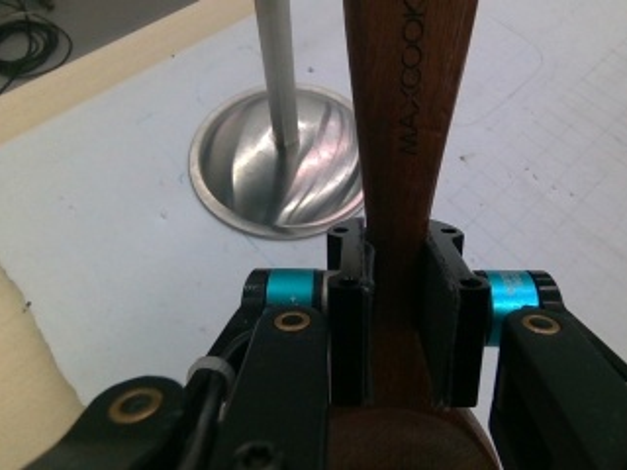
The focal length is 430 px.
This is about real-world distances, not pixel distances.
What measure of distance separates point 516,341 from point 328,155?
276 mm

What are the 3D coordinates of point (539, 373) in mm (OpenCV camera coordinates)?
(31, 19, 56)

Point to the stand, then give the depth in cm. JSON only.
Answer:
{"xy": [273, 155], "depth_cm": 32.6}

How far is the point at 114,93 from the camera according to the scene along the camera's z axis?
1.207 feet

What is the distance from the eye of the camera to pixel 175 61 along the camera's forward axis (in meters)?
0.38

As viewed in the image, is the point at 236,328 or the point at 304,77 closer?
the point at 236,328

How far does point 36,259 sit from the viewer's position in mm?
300

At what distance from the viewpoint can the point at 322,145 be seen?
13.06 inches

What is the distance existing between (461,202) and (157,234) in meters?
0.22

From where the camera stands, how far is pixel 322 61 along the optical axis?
38.4 cm

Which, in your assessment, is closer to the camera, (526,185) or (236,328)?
(236,328)

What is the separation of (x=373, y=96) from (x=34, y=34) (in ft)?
5.22

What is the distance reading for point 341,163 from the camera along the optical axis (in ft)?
1.07

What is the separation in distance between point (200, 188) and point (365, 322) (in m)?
0.26

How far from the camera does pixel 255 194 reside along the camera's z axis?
1.021 feet

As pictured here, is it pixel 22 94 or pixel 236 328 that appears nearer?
pixel 236 328

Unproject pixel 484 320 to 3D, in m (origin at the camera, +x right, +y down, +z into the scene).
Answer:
(0.032, 0.016, 0.077)

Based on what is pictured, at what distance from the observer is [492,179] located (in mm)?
322
